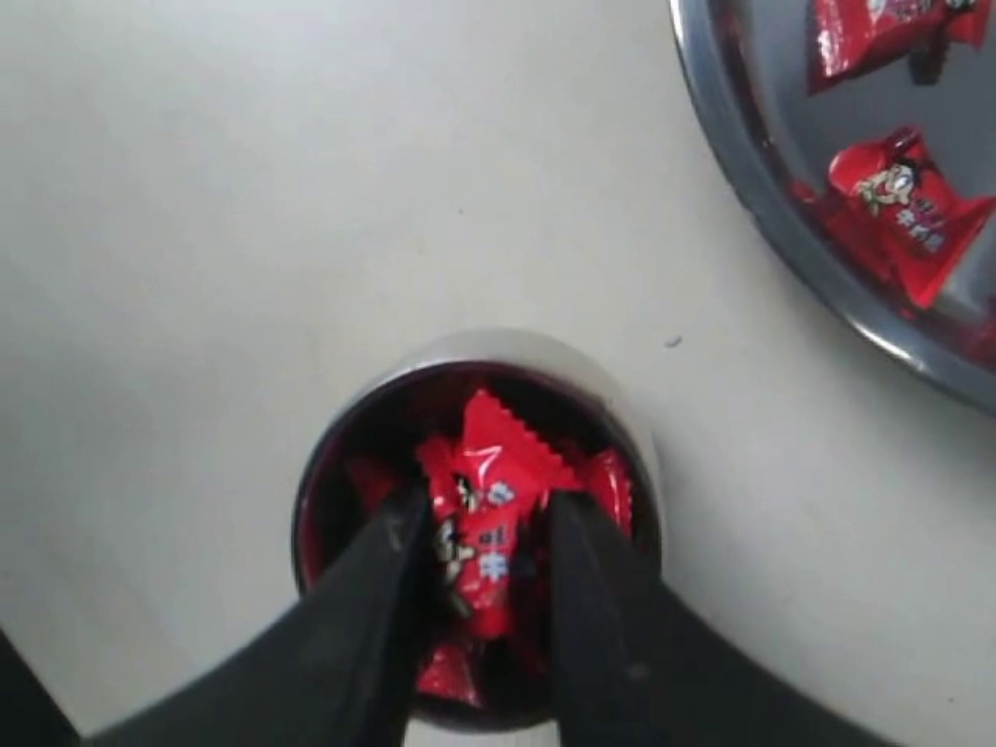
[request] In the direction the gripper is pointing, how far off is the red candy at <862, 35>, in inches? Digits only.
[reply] 3.8
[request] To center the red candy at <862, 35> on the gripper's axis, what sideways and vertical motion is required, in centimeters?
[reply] 8.9 right, then 7.6 up
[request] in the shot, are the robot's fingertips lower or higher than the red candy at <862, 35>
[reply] lower
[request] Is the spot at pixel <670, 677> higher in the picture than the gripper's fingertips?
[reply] no
